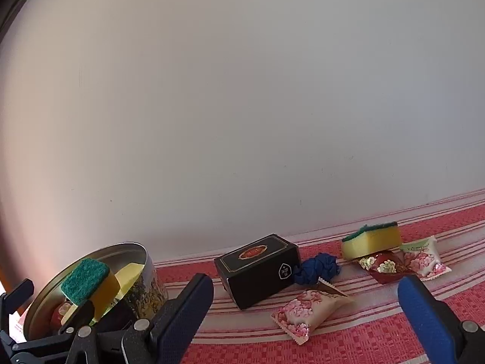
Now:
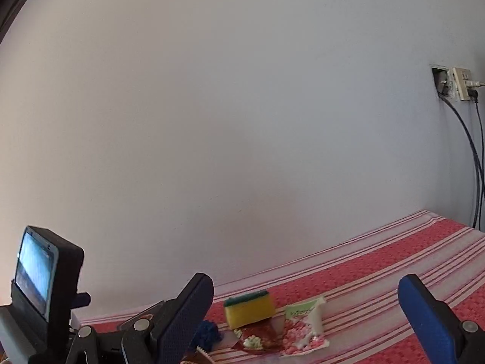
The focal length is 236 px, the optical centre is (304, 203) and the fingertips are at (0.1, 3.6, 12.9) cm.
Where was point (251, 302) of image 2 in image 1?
[385, 230]
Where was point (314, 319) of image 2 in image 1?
[434, 251]
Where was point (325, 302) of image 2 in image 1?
[436, 240]
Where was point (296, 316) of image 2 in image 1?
[415, 250]
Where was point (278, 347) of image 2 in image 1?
[410, 271]
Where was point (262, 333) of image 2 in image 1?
[394, 259]
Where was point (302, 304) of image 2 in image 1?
[413, 243]
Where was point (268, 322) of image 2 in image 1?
[392, 253]
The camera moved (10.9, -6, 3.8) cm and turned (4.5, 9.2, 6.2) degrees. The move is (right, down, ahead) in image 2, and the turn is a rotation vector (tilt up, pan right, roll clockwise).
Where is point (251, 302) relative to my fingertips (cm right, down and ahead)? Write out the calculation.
Same point in image 1: (385, 230)
Lens distortion: too large to triangulate
Depth ≈ 23.2 cm
Right of the camera ≈ -5.6 cm
Down from the camera ≈ 10.5 cm
From the fingertips = (right, down, depth) - fingertips = (-5.6, 10.5, 23.2) - (0.1, 3.6, 12.9) = (-5.7, 6.9, 10.3) cm
Would closing now pinch that exact spot? no
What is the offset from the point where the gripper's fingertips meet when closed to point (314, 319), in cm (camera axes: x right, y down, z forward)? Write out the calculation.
Same point in image 1: (434, 251)
Lens distortion: too large to triangulate
Depth ≈ 23.2 cm
Right of the camera ≈ 1.1 cm
Down from the camera ≈ 12.4 cm
From the fingertips = (right, down, depth) - fingertips = (1.1, 12.4, 23.2) - (0.1, 3.6, 12.9) = (1.0, 8.8, 10.3) cm
Would closing now pinch that exact spot? no
